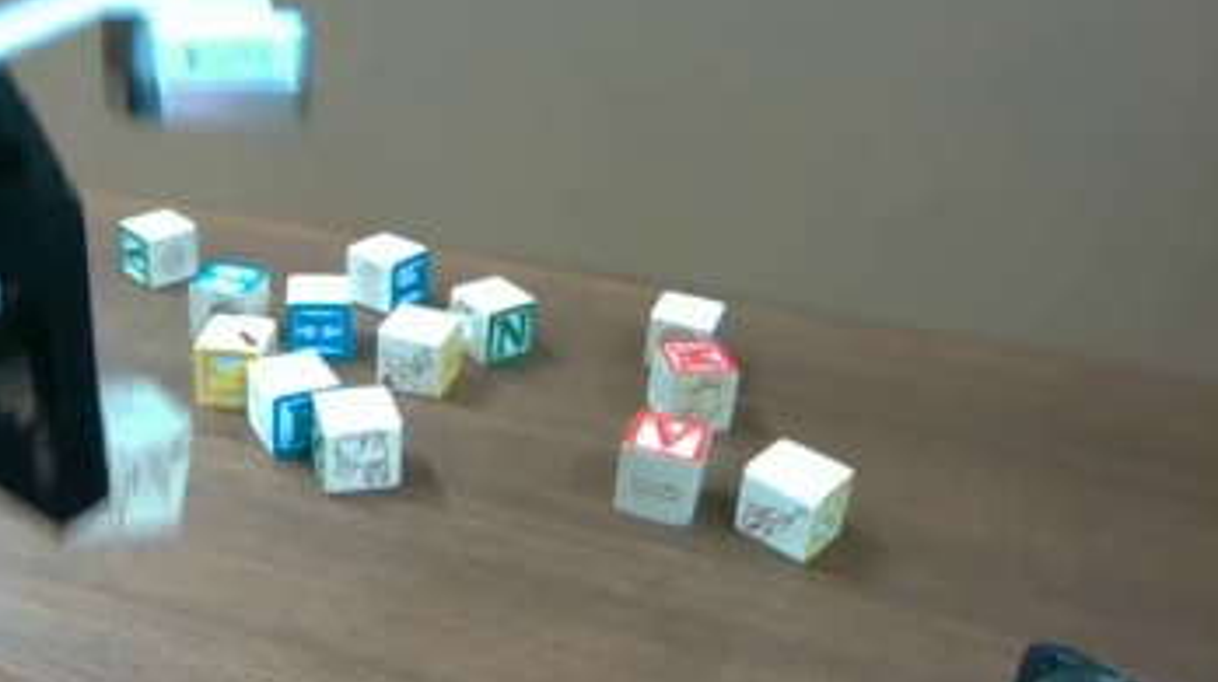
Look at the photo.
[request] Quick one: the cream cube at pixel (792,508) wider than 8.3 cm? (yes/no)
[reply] no
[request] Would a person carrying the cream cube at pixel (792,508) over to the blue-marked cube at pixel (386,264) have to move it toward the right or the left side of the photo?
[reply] left
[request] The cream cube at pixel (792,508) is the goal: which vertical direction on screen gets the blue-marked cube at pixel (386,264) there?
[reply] down
